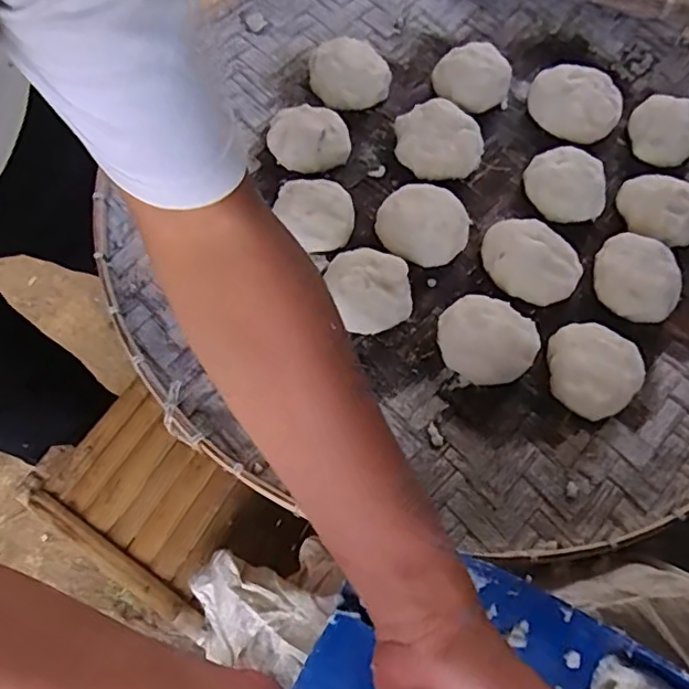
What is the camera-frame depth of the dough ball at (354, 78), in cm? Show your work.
Opposite edges: (308, 72), (391, 72)
Physical size across the line of sight ~ 9.2 cm
Apparent size = 391 - 308 = 83 px
Focal length ~ 620 px
Distance from the camera = focal length * physical size / apparent size = 620 * 9.2 / 83 = 68.7 cm
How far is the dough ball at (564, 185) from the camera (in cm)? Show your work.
Opposite edges: (523, 184), (606, 184)
Physical size across the line of sight ~ 8.4 cm
Apparent size = 606 - 523 = 83 px
Distance from the camera = focal length * physical size / apparent size = 620 * 8.4 / 83 = 62.7 cm
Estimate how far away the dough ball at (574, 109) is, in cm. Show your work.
Opposite edges: (526, 103), (623, 103)
Physical size across the line of sight ~ 10.6 cm
Apparent size = 623 - 526 = 97 px
Distance from the camera = focal length * physical size / apparent size = 620 * 10.6 / 97 = 67.8 cm
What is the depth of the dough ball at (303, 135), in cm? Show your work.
Opposite edges: (266, 140), (351, 140)
Physical size across the line of sight ~ 8.8 cm
Apparent size = 351 - 266 = 85 px
Distance from the camera = focal length * physical size / apparent size = 620 * 8.8 / 85 = 64.2 cm
